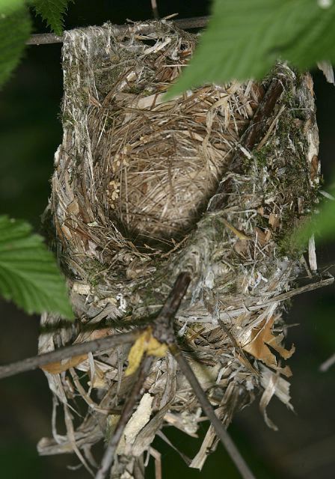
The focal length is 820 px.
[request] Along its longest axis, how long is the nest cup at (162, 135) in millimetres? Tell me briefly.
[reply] It's about 62 mm long.
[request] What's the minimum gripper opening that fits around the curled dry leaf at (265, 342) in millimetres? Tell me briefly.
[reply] Somewhere near 9 mm.
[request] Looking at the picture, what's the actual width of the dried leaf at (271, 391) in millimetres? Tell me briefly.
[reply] Just about 7 mm.
